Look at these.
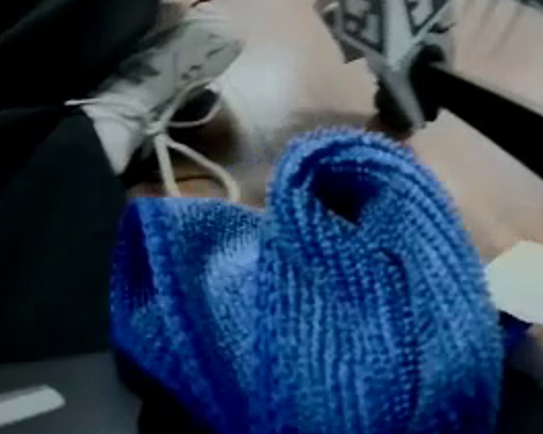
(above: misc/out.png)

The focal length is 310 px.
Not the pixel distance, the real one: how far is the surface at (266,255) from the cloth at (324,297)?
Around 15 mm
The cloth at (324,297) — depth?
Around 64 mm
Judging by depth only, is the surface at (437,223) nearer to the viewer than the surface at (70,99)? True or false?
True
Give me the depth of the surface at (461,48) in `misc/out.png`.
Around 602 mm
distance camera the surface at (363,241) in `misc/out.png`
Around 66 mm
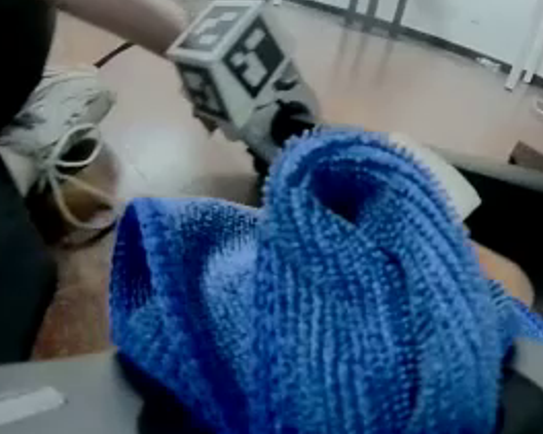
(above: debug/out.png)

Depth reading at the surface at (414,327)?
Around 62 mm
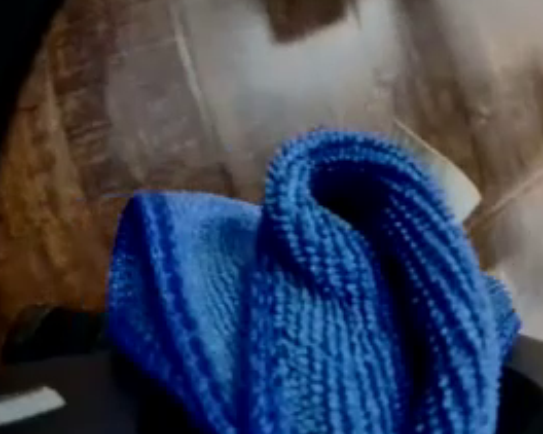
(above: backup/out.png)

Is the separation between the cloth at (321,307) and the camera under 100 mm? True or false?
True
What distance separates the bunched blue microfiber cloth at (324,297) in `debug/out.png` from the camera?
Around 67 mm
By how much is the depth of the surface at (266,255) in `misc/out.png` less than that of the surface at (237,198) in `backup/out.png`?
90 mm
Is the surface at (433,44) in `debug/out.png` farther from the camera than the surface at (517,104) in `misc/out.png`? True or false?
True
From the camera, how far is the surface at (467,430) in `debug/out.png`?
Around 54 mm
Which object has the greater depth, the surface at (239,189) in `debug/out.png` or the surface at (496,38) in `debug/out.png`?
The surface at (496,38) in `debug/out.png`
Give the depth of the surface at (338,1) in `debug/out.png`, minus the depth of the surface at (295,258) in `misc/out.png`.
2405 mm
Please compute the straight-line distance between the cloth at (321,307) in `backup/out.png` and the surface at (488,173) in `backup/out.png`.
Around 195 mm
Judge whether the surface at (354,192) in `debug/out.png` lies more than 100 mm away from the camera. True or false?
False
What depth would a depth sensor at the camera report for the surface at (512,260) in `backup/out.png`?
Around 210 mm
